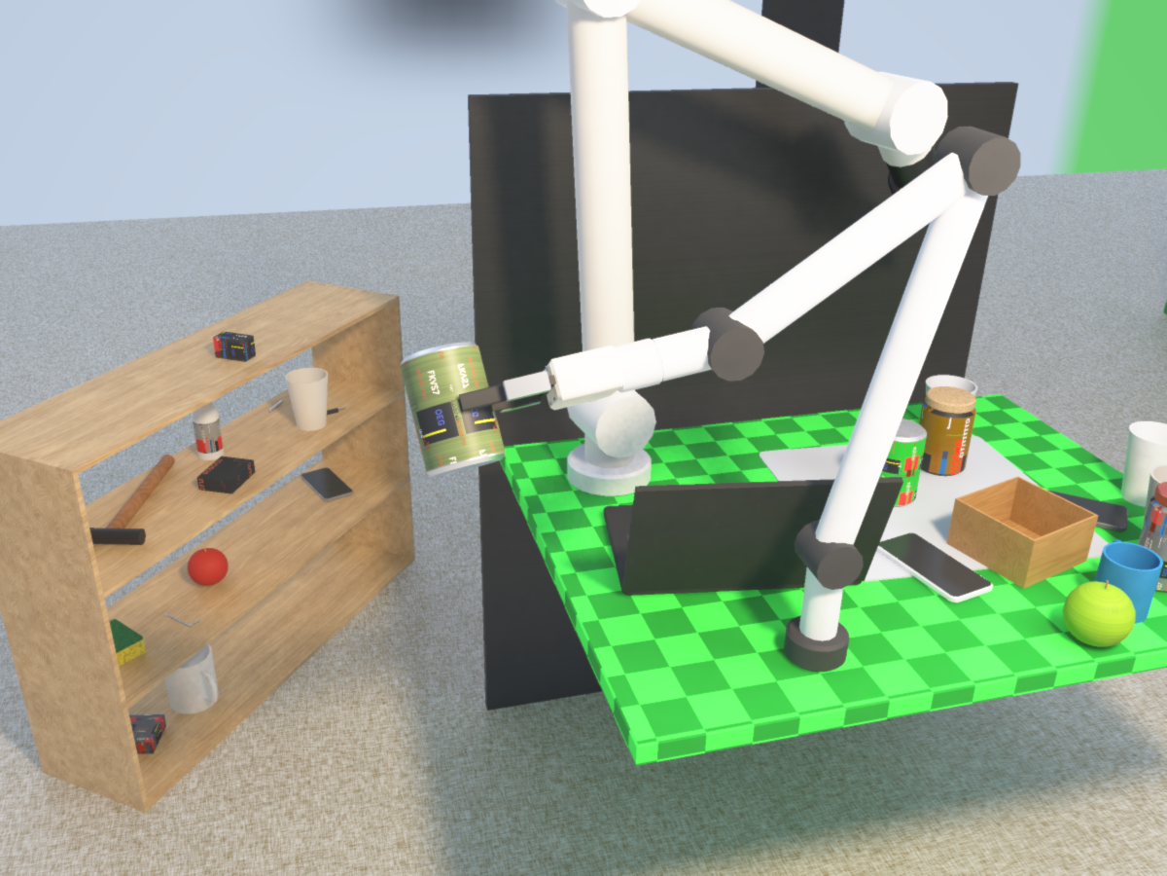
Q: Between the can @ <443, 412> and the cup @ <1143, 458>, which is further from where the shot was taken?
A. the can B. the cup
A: B. the cup
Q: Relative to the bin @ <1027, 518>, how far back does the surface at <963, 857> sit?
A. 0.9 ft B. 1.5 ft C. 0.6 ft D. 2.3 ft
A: A. 0.9 ft
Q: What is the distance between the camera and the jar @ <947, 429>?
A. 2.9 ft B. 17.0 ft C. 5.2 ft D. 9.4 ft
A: C. 5.2 ft
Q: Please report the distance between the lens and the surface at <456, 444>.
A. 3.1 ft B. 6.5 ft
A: A. 3.1 ft
